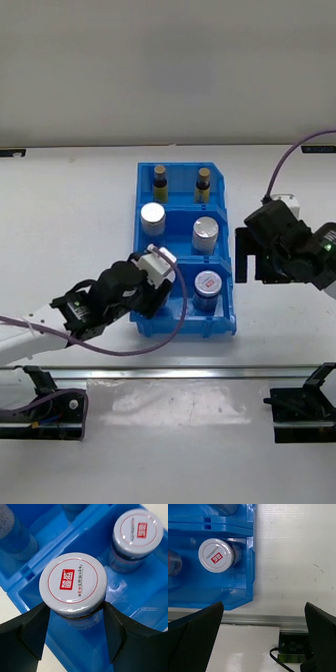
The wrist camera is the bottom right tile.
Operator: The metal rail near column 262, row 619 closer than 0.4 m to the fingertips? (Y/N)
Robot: Y
